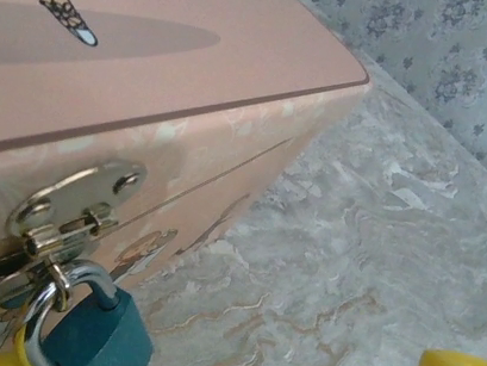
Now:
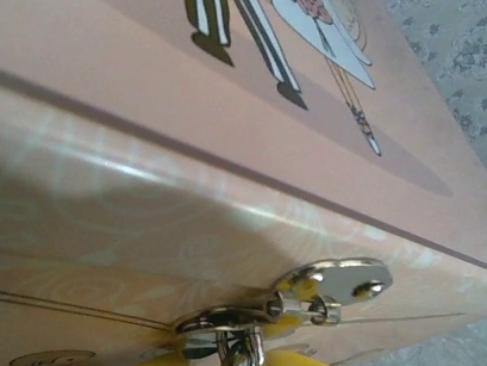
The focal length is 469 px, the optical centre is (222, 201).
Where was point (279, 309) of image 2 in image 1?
moved
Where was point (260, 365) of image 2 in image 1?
moved
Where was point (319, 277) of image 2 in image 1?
moved
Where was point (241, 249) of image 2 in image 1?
moved
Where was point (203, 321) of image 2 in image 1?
moved
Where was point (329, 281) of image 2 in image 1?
moved
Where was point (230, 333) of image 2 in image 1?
moved
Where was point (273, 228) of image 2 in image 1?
moved
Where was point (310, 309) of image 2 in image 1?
moved
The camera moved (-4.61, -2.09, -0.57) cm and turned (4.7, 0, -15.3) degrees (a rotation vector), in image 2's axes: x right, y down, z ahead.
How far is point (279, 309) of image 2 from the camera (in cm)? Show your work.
Match in image 1: it moved, so can't triangulate
Depth by eye ≈ 7.1 cm
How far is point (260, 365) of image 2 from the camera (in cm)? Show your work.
Match in image 1: it moved, so can't triangulate
Depth by eye ≈ 7.7 cm
